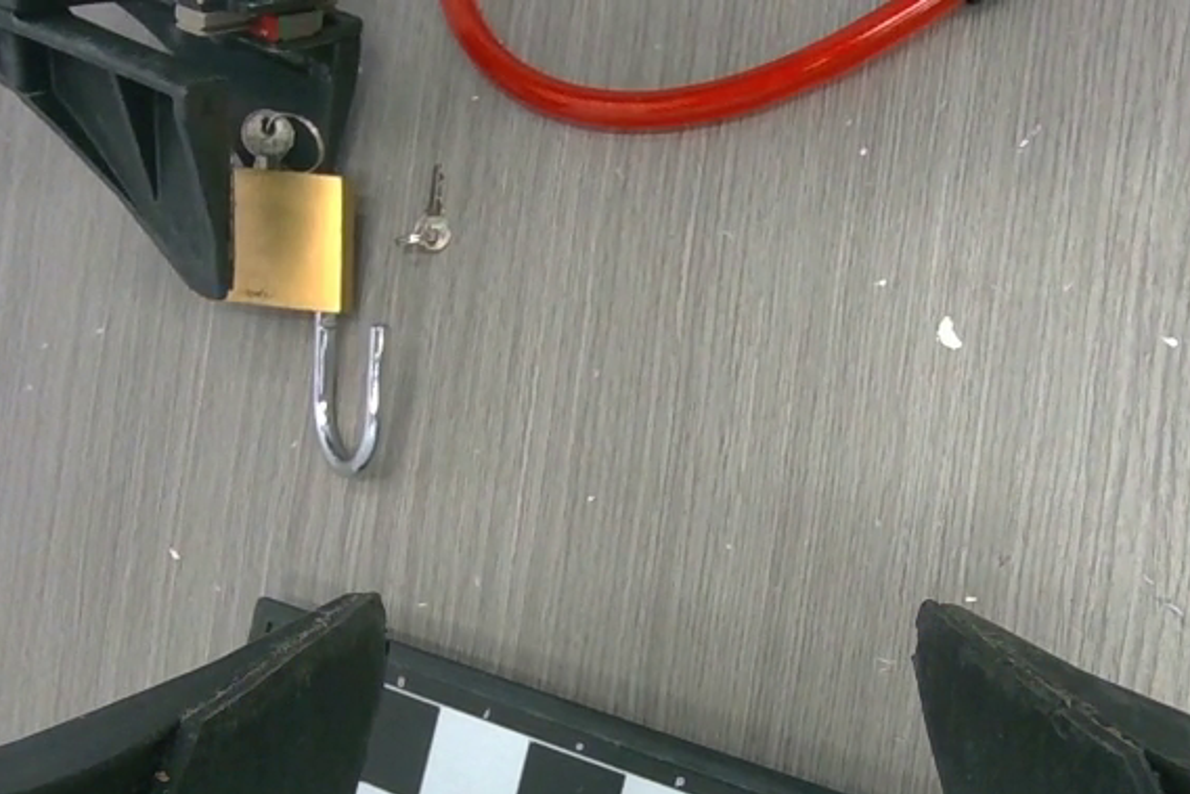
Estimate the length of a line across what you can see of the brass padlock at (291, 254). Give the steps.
Actual size ~ 5.0 cm
Edge pixels: (289, 307), (295, 173)
Size in pixels = sqrt((295 - 289)**2 + (307 - 173)**2) = 134 px
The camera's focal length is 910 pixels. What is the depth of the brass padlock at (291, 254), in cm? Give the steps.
Depth = focal length * actual size / size in pixels = 910 * 5.0 / 134 = 34.0 cm
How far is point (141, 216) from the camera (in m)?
0.303
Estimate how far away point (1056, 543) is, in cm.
27.1
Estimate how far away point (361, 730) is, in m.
0.139
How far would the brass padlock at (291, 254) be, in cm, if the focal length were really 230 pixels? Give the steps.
Depth = focal length * actual size / size in pixels = 230 * 5.0 / 134 = 8.6 cm
